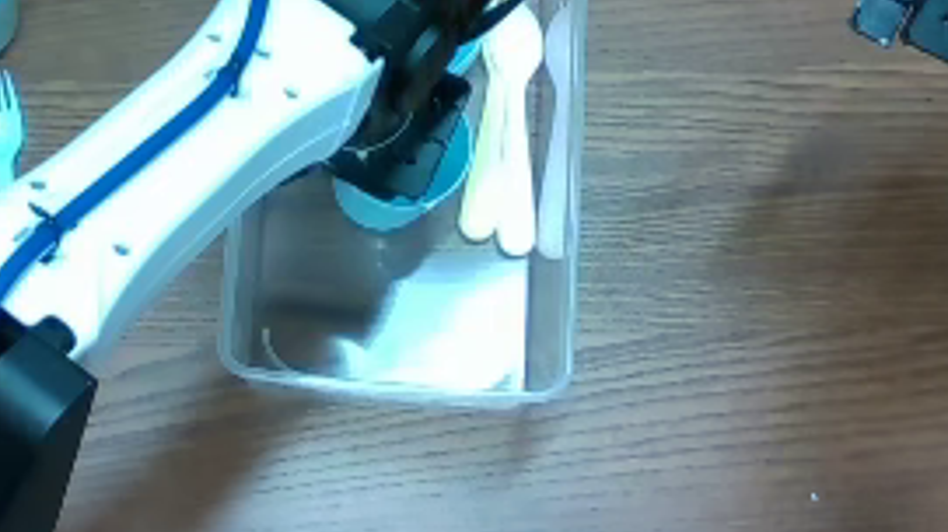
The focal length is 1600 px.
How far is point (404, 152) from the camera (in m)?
0.765
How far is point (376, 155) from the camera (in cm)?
76.4
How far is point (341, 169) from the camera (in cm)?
76.3
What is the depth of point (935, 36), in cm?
70.9
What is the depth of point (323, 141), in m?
0.579
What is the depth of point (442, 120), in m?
0.769
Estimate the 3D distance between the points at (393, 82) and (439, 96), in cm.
17.0
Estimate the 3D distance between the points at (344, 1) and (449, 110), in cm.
20.4
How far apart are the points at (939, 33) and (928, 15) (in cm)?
0.9
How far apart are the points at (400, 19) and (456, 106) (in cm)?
19.8
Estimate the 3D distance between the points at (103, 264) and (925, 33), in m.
0.414
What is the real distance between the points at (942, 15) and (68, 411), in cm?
45.6
